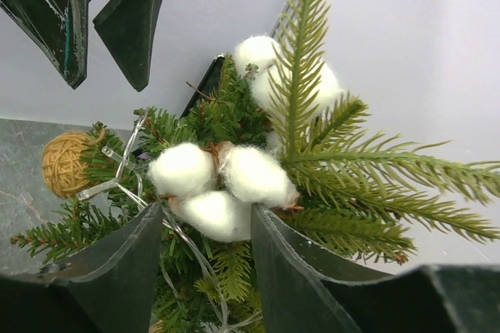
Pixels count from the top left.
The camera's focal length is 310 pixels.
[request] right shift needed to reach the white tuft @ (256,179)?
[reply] Yes.
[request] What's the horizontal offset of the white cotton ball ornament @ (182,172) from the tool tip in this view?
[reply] Left 11 millimeters.
